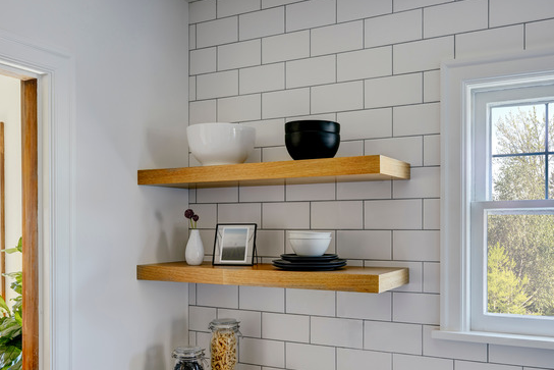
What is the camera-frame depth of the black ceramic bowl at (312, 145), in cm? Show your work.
Opposite edges: (285, 145), (340, 142)
Physical size across the line of sight ≈ 18.6 cm
Size in pixels = sqrt((340 - 285)^2 + (145 - 142)^2) = 55 px
Focal length ≈ 570 px
Distance from the camera = focal length * physical size / size in pixels = 570 * 18.6 / 55 = 192.8 cm
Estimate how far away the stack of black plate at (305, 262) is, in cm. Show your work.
Opposite edges: (272, 262), (346, 262)
Physical size across the line of sight ≈ 24.9 cm
Size in pixels = 346 - 272 = 74 px
Distance from the camera = focal length * physical size / size in pixels = 570 * 24.9 / 74 = 191.8 cm
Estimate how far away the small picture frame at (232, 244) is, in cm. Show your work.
Opposite edges: (214, 244), (255, 244)
Physical size across the line of sight ≈ 15.9 cm
Size in pixels = 255 - 214 = 41 px
Distance from the camera = focal length * physical size / size in pixels = 570 * 15.9 / 41 = 221.0 cm
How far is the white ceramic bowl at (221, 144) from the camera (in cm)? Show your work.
Opposite edges: (187, 141), (255, 141)
Physical size across the line of sight ≈ 24.7 cm
Size in pixels = 255 - 187 = 68 px
Distance from the camera = focal length * physical size / size in pixels = 570 * 24.7 / 68 = 207.0 cm
